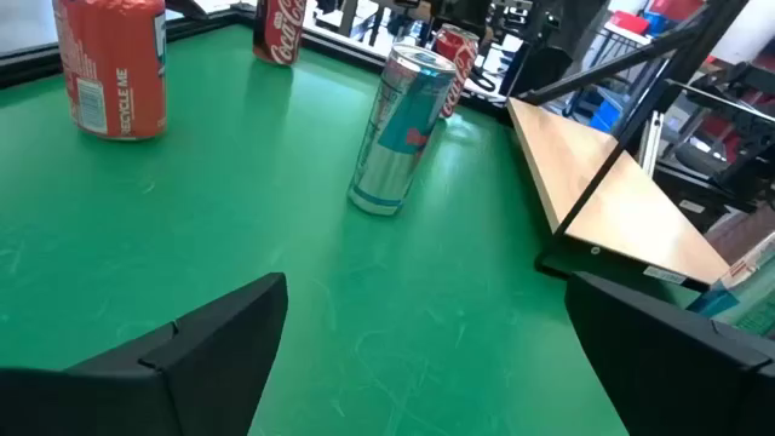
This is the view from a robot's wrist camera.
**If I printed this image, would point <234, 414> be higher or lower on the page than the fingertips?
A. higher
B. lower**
B

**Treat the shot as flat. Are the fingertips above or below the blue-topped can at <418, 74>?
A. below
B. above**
A

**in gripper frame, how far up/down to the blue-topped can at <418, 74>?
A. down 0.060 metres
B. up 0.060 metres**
B

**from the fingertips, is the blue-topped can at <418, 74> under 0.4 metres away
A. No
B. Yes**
B

